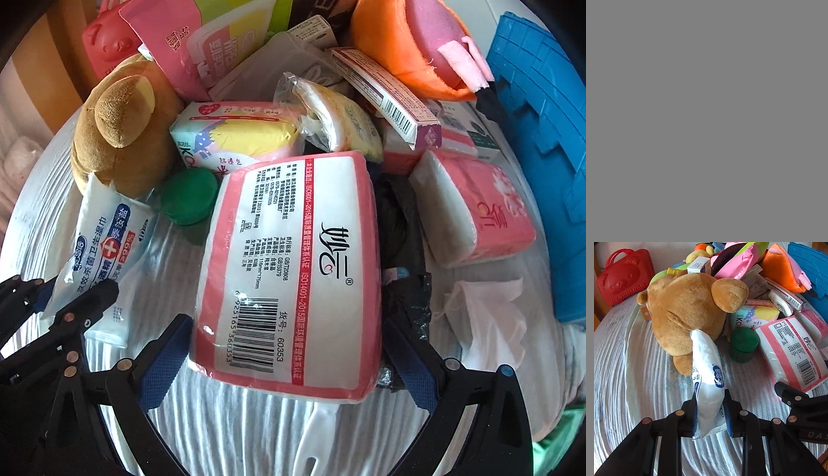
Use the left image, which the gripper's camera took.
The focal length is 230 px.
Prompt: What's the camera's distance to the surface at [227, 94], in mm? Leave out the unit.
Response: 140

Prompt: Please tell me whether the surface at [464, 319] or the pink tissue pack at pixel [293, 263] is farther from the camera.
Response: surface at [464, 319]

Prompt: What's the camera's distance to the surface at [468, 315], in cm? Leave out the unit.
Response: 11.2

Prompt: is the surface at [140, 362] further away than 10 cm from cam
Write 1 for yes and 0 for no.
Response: 0

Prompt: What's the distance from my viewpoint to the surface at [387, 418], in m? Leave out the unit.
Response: 0.110

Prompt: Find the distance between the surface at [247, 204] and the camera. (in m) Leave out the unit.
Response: 0.112

